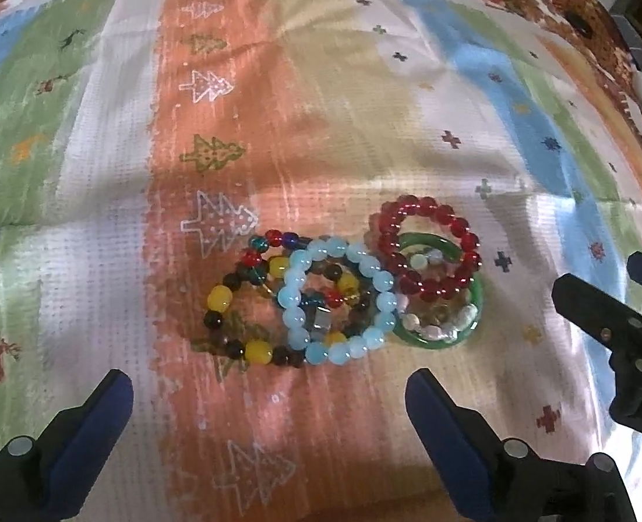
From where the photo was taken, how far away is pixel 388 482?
163 millimetres

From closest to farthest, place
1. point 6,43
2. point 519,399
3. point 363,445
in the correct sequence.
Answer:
point 363,445 < point 519,399 < point 6,43

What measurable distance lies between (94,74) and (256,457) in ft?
1.025

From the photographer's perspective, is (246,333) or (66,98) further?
(66,98)

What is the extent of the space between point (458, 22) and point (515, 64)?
10.1 cm

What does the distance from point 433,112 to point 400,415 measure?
0.243m

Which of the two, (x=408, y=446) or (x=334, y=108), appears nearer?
(x=408, y=446)

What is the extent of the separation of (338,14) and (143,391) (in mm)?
400

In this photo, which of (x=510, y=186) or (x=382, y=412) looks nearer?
(x=382, y=412)

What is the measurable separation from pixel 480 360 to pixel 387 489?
96 millimetres

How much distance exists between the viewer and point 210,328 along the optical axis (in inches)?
6.83

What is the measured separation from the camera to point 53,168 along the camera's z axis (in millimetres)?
186

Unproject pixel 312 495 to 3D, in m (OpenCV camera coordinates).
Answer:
(0.000, 0.117, 0.152)

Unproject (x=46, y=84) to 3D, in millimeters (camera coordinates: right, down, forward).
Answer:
(-232, -161, 216)

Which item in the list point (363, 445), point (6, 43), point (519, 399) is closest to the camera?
point (363, 445)

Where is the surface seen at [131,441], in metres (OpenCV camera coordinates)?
(-0.087, 0.086, 0.136)

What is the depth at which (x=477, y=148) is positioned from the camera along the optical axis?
278mm

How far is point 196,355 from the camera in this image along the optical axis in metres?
0.166

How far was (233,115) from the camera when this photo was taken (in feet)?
0.784

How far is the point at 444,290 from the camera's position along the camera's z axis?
205 millimetres

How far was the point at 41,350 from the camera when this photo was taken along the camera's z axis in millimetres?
141

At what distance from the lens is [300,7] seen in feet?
1.066

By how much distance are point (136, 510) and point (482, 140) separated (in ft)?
1.182
